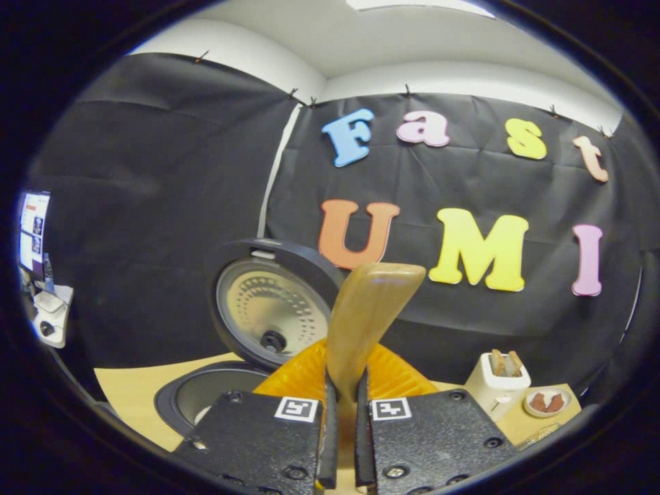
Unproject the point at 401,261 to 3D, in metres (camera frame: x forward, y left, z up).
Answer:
(0.744, -0.251, -0.056)

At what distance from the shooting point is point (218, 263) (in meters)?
0.247

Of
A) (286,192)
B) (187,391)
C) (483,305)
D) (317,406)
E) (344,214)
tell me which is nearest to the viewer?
(317,406)

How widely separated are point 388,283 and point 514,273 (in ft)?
2.539

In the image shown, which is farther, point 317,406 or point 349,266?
point 349,266

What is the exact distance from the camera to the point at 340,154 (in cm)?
92.2

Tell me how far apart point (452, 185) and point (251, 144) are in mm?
901

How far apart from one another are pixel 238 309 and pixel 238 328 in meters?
0.041

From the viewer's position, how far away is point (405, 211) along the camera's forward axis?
2.525 feet

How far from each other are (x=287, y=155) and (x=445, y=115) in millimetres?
830

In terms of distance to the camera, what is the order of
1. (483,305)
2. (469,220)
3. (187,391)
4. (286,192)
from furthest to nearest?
1. (286,192)
2. (469,220)
3. (483,305)
4. (187,391)

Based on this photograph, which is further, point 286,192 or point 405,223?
point 286,192

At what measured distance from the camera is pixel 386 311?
78 mm

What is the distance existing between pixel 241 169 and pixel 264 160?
147 mm

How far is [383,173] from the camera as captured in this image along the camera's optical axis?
32.65 inches

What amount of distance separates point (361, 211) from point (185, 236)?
767mm

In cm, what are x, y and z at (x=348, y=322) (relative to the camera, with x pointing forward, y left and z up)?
(8.1, -0.7, -3.4)

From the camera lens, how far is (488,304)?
56.9 centimetres

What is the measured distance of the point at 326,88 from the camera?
3.688 ft

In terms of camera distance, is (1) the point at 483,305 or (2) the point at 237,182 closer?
(1) the point at 483,305

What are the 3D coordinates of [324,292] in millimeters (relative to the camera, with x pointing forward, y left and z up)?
(228, 6, -54)

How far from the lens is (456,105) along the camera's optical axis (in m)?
0.724

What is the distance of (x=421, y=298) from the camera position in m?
0.682
